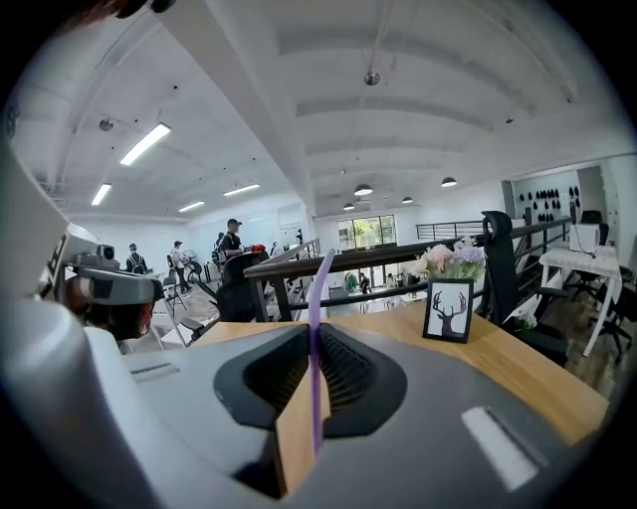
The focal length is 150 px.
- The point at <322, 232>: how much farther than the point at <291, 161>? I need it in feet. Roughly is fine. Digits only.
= 18
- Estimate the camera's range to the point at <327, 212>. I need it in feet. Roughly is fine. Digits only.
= 24
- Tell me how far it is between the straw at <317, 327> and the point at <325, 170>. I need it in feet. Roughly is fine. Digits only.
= 20
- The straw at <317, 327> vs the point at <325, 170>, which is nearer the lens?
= straw at <317, 327>
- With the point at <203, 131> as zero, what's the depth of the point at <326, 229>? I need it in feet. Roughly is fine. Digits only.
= 17
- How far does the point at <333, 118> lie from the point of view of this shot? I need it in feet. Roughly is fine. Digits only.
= 9
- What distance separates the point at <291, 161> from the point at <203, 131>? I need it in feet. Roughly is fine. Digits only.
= 8
